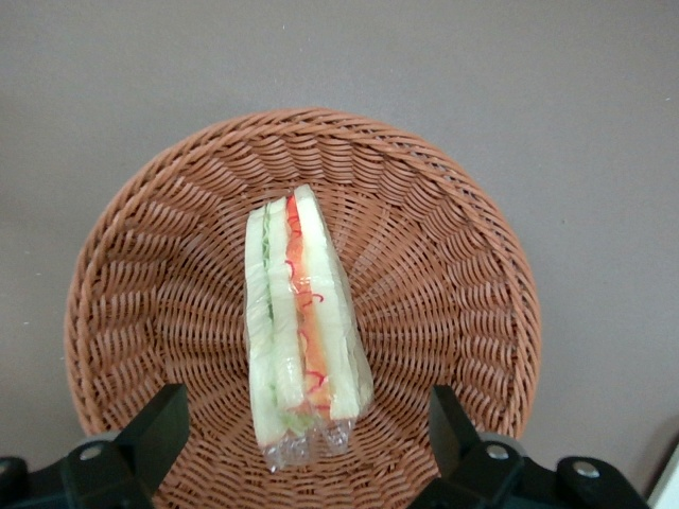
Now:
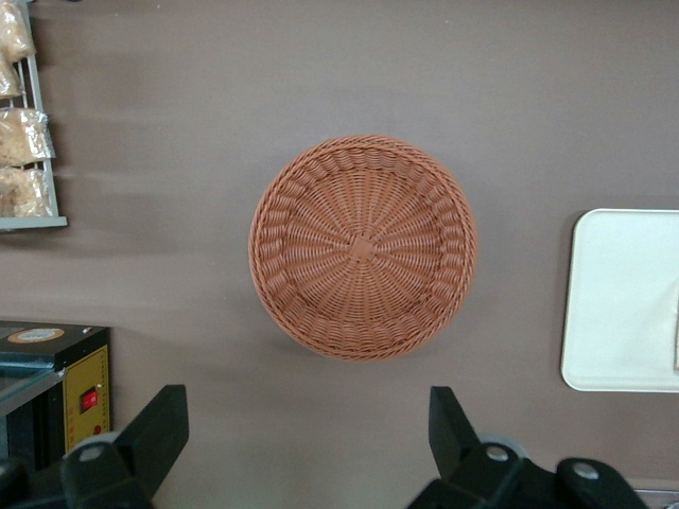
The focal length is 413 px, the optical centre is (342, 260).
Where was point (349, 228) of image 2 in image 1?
hidden
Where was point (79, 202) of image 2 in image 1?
out of view
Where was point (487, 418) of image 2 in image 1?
out of view
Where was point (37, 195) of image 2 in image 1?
out of view
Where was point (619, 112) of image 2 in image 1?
out of view
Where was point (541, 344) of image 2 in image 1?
out of view
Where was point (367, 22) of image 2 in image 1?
out of view
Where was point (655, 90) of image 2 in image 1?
out of view
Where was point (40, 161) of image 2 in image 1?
out of view
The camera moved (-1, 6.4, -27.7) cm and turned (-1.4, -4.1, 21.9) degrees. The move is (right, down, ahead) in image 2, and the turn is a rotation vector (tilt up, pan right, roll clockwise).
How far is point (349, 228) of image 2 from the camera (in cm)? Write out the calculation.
In image 1: hidden, so can't triangulate
Depth by eye ≈ 57.1 cm
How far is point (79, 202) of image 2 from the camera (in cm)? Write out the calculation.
In image 1: out of view, so can't triangulate
Depth by eye ≈ 58.3 cm
